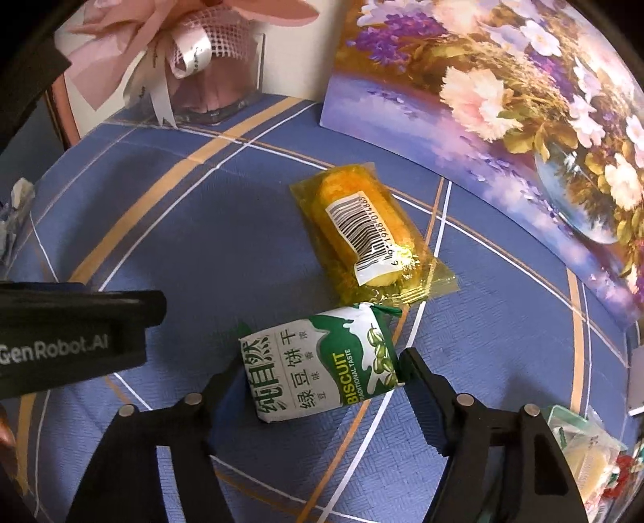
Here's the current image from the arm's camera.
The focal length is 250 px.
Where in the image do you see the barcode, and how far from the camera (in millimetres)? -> <362, 237>, 121 mm
